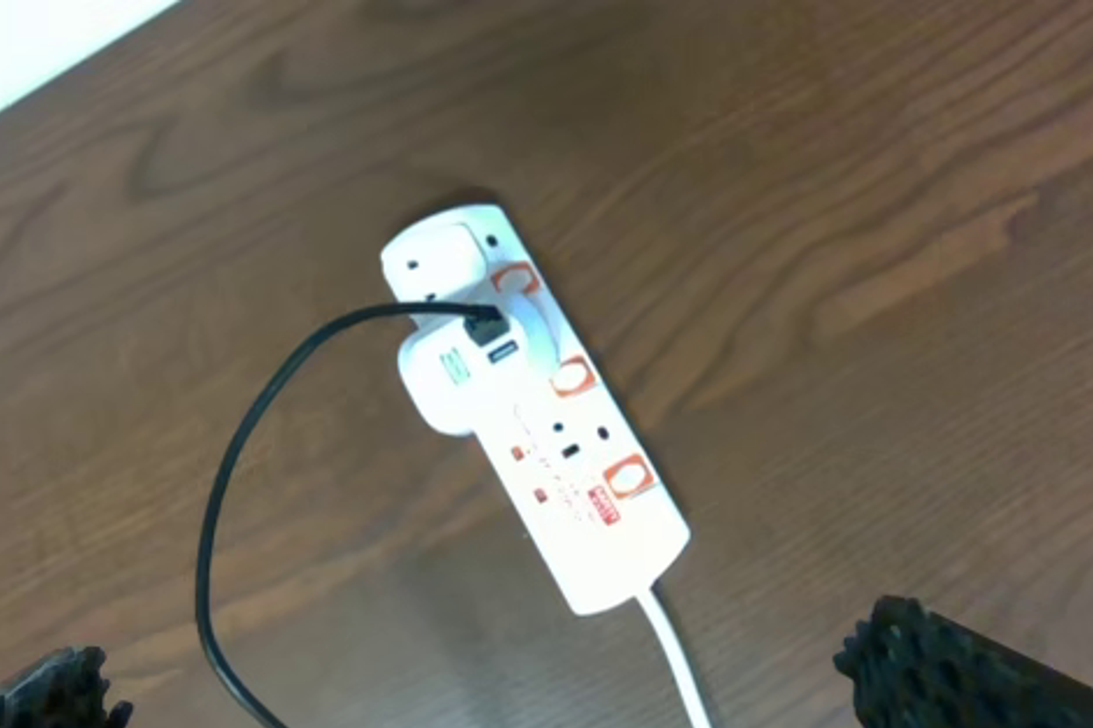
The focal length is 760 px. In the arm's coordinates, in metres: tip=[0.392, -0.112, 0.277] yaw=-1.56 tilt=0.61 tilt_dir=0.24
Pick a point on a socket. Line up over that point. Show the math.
Socket: at (543, 419)
Where the gripper would land: (543, 579)
Gap right in the picture ≈ 0.002 m
Gap up in the picture ≈ 0.076 m
Picture right, in the arm's axes = (cos(yaw), sin(yaw)) = (cos(-1.56), sin(-1.56)) = (0.011, -1.000)
Picture up, in the arm's axes = (-sin(yaw), cos(yaw)) = (1.000, 0.011)
Move = gap right × picture right + gap up × picture up = 0.002 × (0.011, -1.000) + 0.076 × (1.000, 0.011) = (0.076, -0.001) m
New position = tip + move = (0.392, -0.112) + (0.076, -0.001) = (0.468, -0.113) m
Distance to move = √(0.076² + (-0.001)²) = 0.076 m
Lined up before moving (within 0.02 m)? 0.076 ≥ 0.02, so no
